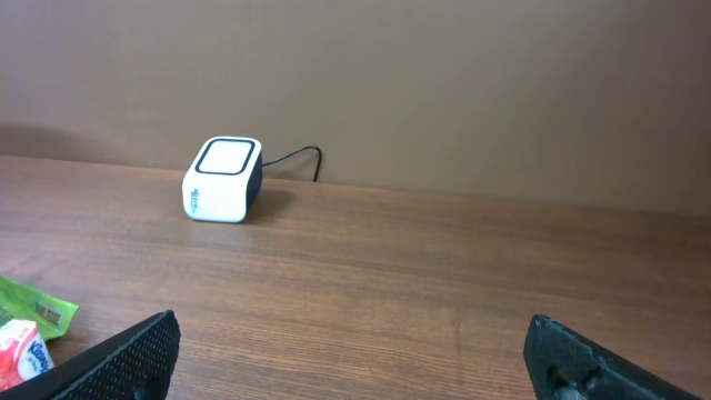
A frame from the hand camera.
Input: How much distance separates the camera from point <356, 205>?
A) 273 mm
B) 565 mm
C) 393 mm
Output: B
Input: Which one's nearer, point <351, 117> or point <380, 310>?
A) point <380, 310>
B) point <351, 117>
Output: A
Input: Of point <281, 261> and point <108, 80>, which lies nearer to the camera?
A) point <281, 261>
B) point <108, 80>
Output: A
